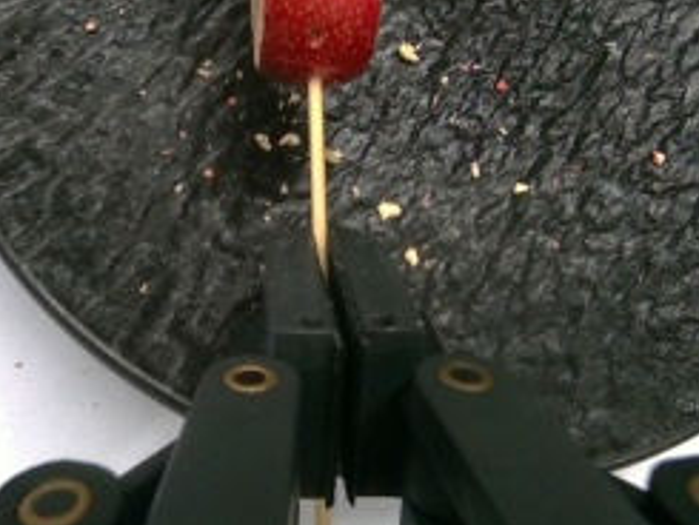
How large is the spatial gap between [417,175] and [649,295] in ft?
0.171

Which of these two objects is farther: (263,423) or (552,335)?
(552,335)

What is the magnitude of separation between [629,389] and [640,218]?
0.040 meters

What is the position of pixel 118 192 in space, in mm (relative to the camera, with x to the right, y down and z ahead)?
(-44, -13, 112)

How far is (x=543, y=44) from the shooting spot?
15.6cm

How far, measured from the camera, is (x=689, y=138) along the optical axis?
15.3 cm

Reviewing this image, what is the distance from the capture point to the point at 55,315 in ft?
0.317

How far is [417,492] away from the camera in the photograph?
7.7cm

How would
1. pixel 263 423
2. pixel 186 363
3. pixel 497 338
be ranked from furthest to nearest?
pixel 497 338 > pixel 186 363 > pixel 263 423

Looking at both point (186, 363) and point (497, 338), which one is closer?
point (186, 363)

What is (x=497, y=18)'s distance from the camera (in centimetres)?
15.5

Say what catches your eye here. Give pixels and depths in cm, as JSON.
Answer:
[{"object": "black plate", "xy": [651, 186], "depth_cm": 14.8}]

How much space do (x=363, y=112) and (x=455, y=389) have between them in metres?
0.082

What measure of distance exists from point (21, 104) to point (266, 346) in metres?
0.071

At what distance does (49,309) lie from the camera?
97mm

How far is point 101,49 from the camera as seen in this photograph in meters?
0.121

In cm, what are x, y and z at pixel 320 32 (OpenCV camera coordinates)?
(-0.5, -3.6, 9.5)

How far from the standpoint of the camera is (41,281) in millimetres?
97
